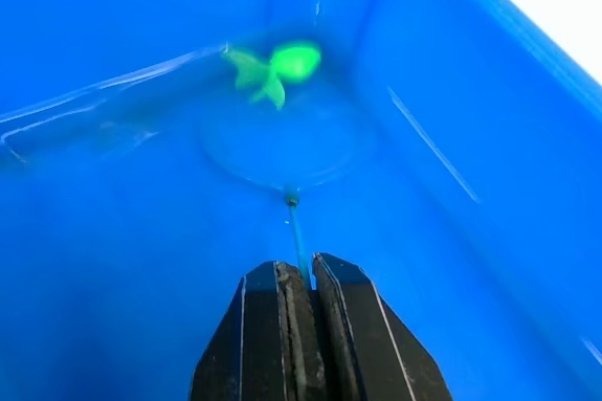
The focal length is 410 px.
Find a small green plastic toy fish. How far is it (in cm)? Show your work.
Position in the image: (294, 61)
Endpoints: (271, 56), (276, 107)
Apparent span = √((276 - 271)² + (107 - 56)²) = 51 px
True span ≈ 2.1 cm
Depth = focal length × true span / apparent span = 410 × 2.1 / 51 = 16.9 cm
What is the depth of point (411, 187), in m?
0.161
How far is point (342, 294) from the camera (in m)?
0.071
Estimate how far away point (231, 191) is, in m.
0.150
